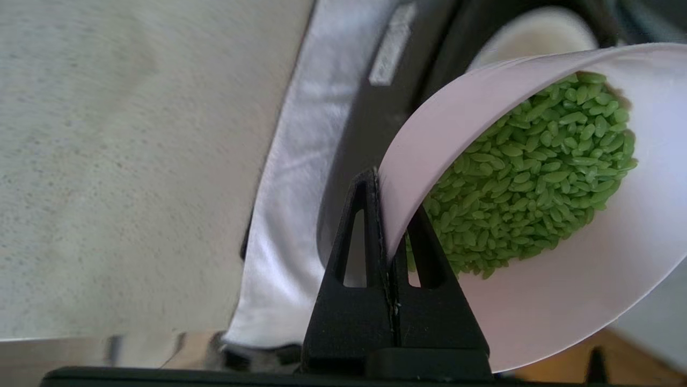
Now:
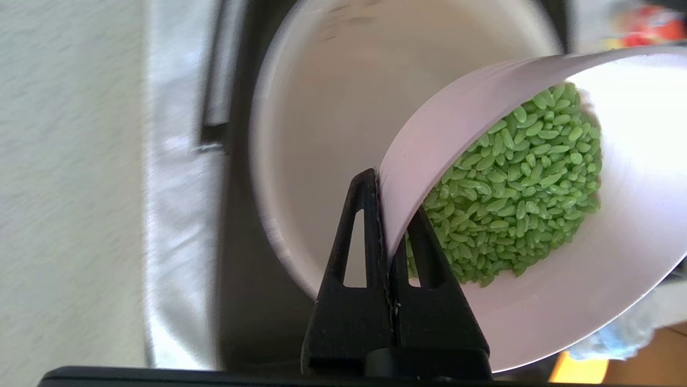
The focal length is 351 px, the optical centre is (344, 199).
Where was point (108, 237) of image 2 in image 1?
[242, 148]
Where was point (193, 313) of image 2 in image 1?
[289, 225]
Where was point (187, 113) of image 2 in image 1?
[327, 66]
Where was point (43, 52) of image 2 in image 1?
out of view
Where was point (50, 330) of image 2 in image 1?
[186, 211]
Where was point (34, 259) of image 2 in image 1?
[190, 151]
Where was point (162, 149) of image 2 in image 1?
[301, 89]
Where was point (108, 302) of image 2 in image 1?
[228, 200]
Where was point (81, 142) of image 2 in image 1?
[245, 67]
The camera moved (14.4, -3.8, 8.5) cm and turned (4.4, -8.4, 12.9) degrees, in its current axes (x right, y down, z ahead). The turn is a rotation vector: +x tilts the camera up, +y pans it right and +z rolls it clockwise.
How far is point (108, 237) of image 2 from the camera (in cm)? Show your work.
Match in image 1: (242, 148)
Lens distortion: small
With the camera's turn undone = (242, 148) rotated by (-4.4, 8.4, -12.9) degrees = (291, 194)
Disparity in x = 291 − 108 = 183 px
Pixels from centre = 291 − 344 = -53 px
Depth = (focal length × move right − pixels from centre × move ahead) ÷ disparity = (351 × 14.4 − (-53) × 8.5) ÷ 183 = (5054.4 − (-450.5)) ÷ 183 = 5504.9 ÷ 183 = 30.1 cm
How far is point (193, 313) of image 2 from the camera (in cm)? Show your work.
Match in image 1: (289, 225)
Lens distortion: small
With the camera's turn undone = (289, 225) rotated by (-4.4, 8.4, -12.9) degrees = (350, 258)
Disparity in x = 350 − 193 = 157 px
Pixels from centre = 350 − 344 = 6 px
Depth = (focal length × move right − pixels from centre × move ahead) ÷ disparity = (351 × 14.4 − 6 × 8.5) ÷ 157 = (5054.4 − 51) ÷ 157 = 5003.4 ÷ 157 = 31.9 cm
